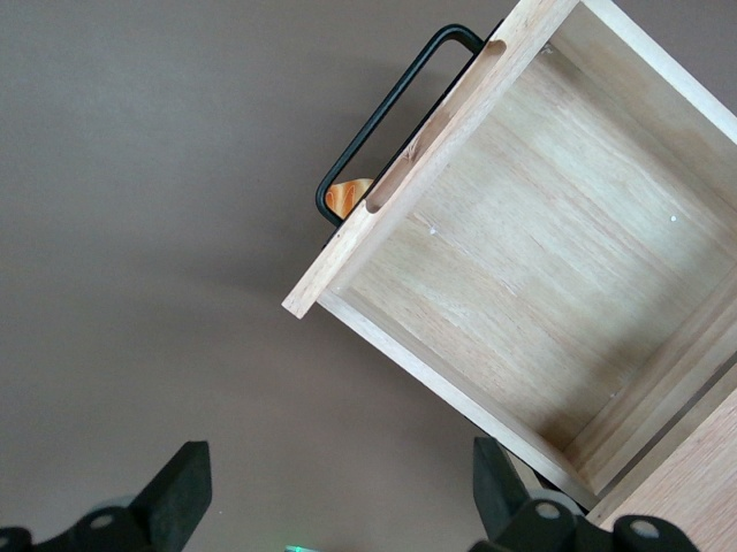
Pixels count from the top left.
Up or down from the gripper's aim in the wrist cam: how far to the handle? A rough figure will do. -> up 8 inches
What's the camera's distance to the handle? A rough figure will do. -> around 12 inches
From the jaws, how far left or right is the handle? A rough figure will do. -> right 3 inches
